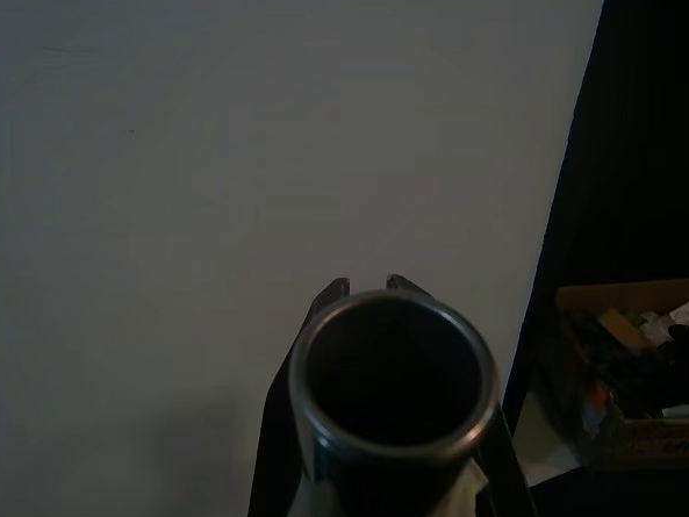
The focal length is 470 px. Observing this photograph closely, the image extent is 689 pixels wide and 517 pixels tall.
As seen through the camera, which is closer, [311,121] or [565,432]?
[311,121]

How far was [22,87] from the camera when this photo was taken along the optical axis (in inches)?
8.79

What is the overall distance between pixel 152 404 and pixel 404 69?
0.320m

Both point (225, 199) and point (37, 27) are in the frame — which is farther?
point (225, 199)

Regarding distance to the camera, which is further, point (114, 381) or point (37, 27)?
point (114, 381)

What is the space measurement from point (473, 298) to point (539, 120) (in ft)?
0.561

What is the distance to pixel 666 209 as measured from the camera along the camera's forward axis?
775mm

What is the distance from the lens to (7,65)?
21.6cm

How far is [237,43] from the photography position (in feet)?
0.786

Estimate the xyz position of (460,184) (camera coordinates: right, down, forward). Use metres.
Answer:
(0.086, -0.055, 0.346)

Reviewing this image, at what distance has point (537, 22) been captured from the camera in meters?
0.282

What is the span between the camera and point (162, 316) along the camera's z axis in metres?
0.332

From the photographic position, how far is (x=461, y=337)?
0.065 meters

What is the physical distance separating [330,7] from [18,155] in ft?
0.599

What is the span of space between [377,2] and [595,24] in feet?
0.492

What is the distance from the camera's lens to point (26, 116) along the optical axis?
0.758 feet

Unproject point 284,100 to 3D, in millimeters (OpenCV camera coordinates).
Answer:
(-35, -91, 266)
